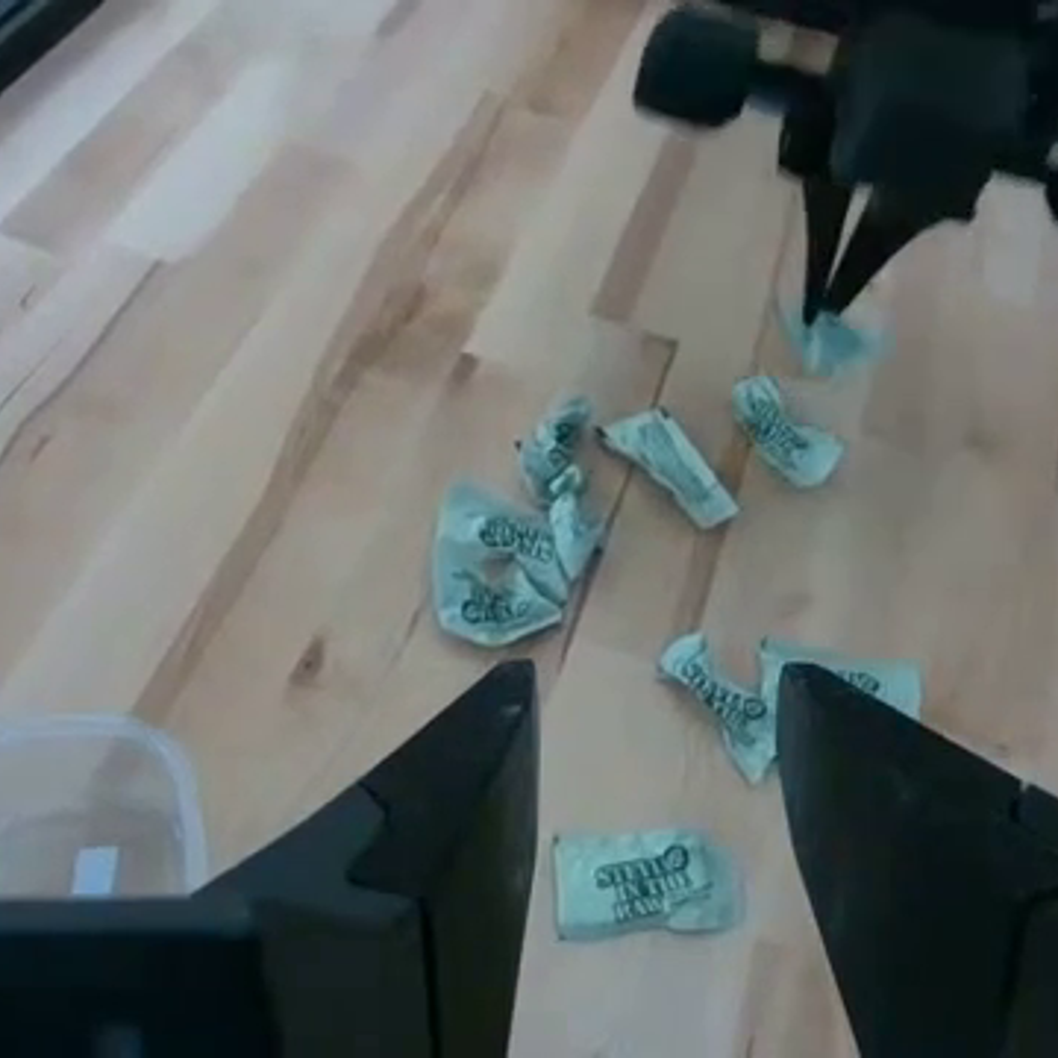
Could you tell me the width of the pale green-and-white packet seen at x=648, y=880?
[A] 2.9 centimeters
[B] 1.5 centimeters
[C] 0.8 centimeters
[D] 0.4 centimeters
A
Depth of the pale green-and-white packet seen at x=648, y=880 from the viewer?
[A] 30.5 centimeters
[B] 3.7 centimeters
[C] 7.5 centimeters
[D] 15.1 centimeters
A
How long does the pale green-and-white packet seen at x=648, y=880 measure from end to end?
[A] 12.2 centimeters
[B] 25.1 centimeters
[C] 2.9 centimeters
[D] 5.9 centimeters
D
